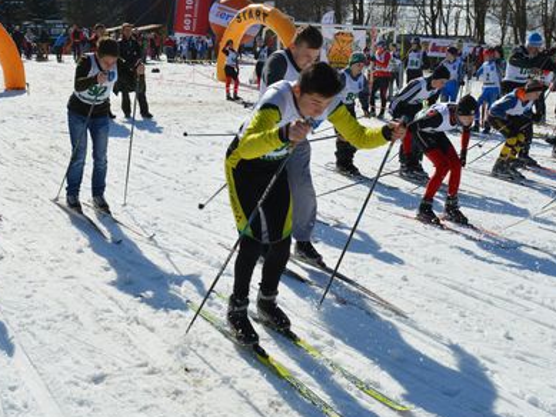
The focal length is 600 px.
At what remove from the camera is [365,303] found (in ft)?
14.8

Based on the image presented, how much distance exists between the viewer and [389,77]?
1546 cm

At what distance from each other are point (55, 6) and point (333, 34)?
30670mm

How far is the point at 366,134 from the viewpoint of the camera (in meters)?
3.69

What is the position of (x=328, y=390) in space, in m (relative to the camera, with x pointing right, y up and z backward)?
(0.27, -1.00, -3.34)

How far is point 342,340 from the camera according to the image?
155 inches

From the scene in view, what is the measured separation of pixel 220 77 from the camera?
71.5ft

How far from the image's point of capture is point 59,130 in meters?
10.7

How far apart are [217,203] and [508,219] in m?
3.44

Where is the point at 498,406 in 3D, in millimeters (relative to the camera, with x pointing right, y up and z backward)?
(1198, -1078, -3350)

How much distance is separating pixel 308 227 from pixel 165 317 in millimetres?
1592

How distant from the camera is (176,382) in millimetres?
3305

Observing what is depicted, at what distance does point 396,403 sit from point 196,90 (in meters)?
16.9

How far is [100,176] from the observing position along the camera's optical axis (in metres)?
6.20

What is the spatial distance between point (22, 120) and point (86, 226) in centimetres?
673

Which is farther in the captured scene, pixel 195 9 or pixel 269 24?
pixel 195 9

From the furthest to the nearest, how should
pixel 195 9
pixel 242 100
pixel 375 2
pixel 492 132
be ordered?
pixel 375 2 > pixel 195 9 > pixel 242 100 > pixel 492 132

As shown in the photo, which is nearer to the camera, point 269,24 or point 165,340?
point 165,340

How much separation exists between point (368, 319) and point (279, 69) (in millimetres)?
2047

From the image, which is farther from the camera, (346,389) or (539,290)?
(539,290)

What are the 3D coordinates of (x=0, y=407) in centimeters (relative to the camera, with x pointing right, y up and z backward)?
(-137, -98, -293)

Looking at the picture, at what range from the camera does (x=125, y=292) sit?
4.43m

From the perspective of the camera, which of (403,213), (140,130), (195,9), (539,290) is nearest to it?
(539,290)
